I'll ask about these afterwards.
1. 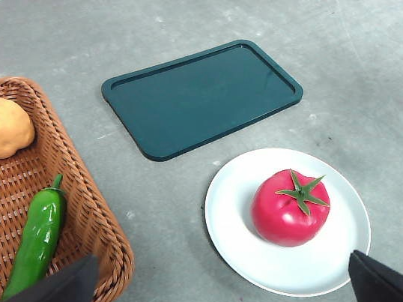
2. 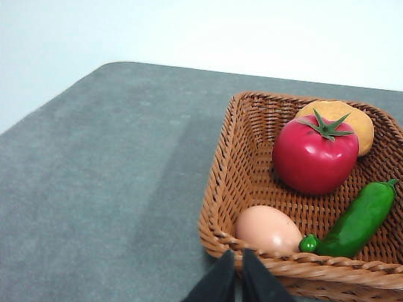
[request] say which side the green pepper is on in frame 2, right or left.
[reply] right
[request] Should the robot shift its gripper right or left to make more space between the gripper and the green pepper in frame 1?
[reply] right
